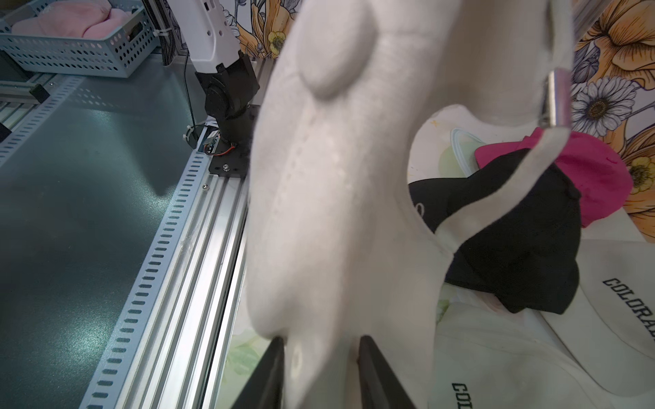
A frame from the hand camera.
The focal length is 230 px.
The surface at column 138, row 54 is how far from the camera, in cm? Tell me briefly.
Somewhere near 58.0 cm.
What is the distance between the camera and the surface at column 308, row 225, in cm? Tell me briefly.
7.0 cm or so.
Can you measure the surface at column 71, row 318 to the surface at column 244, row 373, in cm? Tell me briefly.
About 24.6 cm, straight-line.
For the surface at column 120, row 234 and the surface at column 71, row 318, whose distance to the camera is larger? Answer in a sentence.
The surface at column 120, row 234 is further.
Is the distance from the camera to the surface at column 403, row 72 greater than the distance to the surface at column 244, row 373? True or false?
false
